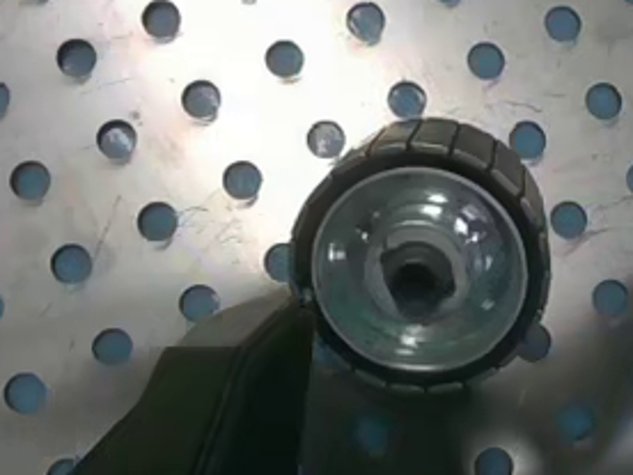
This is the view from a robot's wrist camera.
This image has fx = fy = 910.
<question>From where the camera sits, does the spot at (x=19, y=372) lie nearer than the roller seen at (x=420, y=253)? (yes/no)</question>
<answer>No.</answer>
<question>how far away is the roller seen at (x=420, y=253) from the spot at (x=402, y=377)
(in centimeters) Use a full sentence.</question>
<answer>The distance of the spot at (x=402, y=377) from the roller seen at (x=420, y=253) is about 1.7 cm.</answer>
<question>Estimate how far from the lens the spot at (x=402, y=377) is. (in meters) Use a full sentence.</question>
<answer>Relative to the camera, the spot at (x=402, y=377) sits at a depth of 0.119 m.</answer>
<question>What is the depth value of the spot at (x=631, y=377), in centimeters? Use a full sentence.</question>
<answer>The camera is separated from the spot at (x=631, y=377) by 14.6 cm.</answer>
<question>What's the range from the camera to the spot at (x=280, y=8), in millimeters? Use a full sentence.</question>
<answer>From where the picture was taken, the spot at (x=280, y=8) is about 154 mm away.</answer>
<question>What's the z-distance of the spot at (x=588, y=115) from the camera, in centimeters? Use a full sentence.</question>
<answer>From the viewpoint of this photo, the spot at (x=588, y=115) is 14.9 cm away.</answer>
